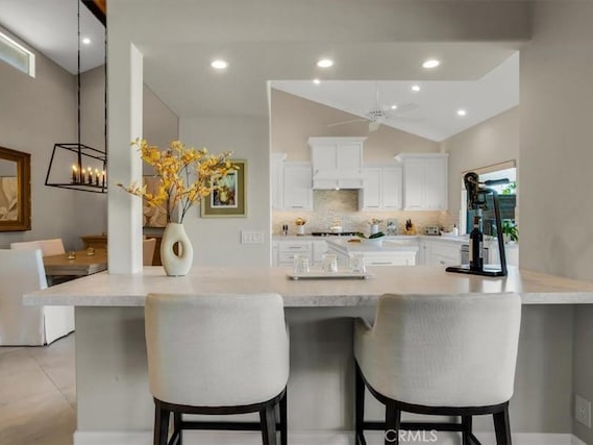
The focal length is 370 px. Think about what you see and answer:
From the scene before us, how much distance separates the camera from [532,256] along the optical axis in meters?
2.05

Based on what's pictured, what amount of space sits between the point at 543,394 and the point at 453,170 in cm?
545

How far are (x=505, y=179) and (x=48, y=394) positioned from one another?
5.74 meters

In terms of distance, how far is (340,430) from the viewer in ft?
6.03

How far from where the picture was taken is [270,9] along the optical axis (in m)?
1.96

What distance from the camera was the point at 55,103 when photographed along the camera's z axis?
6.03m

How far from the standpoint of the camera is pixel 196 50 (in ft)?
6.75

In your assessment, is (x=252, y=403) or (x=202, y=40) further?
(x=202, y=40)

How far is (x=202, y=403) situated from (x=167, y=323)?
1.02 feet

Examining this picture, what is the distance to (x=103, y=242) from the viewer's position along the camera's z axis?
5.79 metres

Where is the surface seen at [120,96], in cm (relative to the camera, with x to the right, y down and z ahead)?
(-96, -69, 200)

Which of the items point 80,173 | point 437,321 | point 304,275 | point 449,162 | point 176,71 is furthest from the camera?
point 449,162

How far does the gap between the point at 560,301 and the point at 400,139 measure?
628 cm

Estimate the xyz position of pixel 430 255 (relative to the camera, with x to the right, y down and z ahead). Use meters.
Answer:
(2.26, 0.56, 6.20)

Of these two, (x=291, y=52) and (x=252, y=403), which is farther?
(x=291, y=52)

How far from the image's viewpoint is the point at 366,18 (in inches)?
77.5

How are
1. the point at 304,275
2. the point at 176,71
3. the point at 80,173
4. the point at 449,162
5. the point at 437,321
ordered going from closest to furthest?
1. the point at 437,321
2. the point at 304,275
3. the point at 176,71
4. the point at 80,173
5. the point at 449,162

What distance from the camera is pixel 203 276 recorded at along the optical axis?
192 cm

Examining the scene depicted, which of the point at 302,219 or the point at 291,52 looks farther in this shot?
the point at 302,219

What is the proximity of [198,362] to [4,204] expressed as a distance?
525 cm

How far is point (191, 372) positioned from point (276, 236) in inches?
226

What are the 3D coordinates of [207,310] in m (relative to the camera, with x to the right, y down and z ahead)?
(-0.29, 0.29, 1.21)

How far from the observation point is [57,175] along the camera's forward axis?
6.03 m
